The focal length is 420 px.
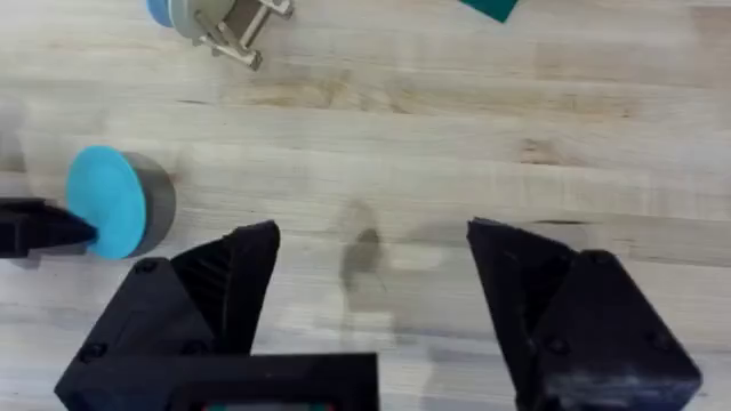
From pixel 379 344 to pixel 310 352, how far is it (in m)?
0.070

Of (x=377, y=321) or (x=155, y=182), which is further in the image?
(x=155, y=182)

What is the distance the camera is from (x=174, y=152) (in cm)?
44.9

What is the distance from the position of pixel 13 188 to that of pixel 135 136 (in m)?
0.144

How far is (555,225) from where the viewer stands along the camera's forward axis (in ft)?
1.379

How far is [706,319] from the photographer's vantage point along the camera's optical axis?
403mm

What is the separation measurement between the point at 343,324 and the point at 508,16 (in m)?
0.369

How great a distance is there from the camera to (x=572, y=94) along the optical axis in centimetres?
43.6

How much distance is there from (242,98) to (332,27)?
0.411 ft

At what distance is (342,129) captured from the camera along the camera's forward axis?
0.443 metres

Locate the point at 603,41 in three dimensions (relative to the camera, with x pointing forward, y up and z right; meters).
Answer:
(0.442, 0.168, 0.247)

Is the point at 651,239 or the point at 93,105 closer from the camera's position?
the point at 651,239

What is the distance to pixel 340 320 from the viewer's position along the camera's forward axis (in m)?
0.419

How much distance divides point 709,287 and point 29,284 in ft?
2.264

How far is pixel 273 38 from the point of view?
1.508 feet

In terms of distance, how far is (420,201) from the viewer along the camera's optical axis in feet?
1.410

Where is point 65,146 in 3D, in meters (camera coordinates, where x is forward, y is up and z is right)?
(0.455, 0.058, -0.333)

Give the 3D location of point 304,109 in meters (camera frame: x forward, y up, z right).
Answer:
(0.448, 0.097, -0.071)

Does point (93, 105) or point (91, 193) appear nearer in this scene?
point (91, 193)

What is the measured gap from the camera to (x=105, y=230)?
1.395 feet

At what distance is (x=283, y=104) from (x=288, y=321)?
8.96 inches
